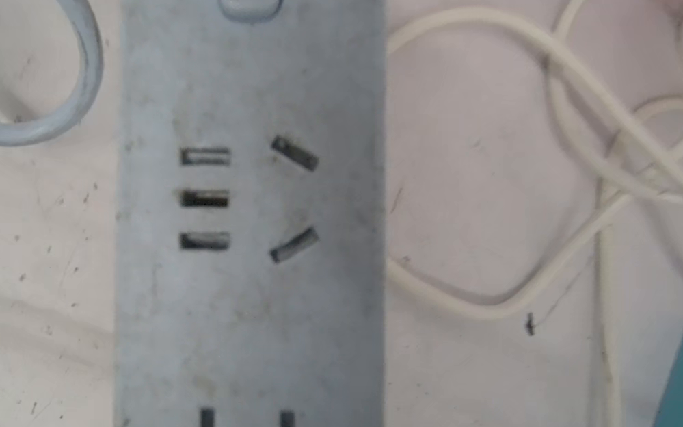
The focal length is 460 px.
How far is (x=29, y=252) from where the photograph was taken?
0.15 metres

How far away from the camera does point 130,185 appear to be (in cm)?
7.0

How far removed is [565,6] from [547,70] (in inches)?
1.66

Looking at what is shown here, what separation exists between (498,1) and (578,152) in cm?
8.8

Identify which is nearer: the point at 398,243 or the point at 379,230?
the point at 379,230

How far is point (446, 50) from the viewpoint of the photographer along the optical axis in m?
0.26

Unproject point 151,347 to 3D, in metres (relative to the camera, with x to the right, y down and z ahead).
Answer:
(-0.031, 0.020, 0.068)

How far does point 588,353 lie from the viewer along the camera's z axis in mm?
272

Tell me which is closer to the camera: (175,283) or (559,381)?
(175,283)

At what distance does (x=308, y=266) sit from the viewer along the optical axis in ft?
0.24

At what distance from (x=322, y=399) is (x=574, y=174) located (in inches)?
9.91

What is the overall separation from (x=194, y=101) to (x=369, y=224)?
1.34 inches

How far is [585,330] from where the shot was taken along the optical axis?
0.898 feet

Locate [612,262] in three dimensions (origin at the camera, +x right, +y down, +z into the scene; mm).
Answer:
(141, 26, 284)

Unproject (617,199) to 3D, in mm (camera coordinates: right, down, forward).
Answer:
(144, -6, 287)

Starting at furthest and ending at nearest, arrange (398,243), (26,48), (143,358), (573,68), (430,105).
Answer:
(573,68), (430,105), (398,243), (26,48), (143,358)

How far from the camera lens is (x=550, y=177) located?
0.910 ft

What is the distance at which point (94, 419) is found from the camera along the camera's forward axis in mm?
154

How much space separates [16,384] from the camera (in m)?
0.14

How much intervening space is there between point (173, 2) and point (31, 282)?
128 mm

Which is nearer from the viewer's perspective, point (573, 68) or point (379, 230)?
point (379, 230)

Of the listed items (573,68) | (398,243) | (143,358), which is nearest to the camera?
(143,358)

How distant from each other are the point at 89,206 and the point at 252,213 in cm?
12.3
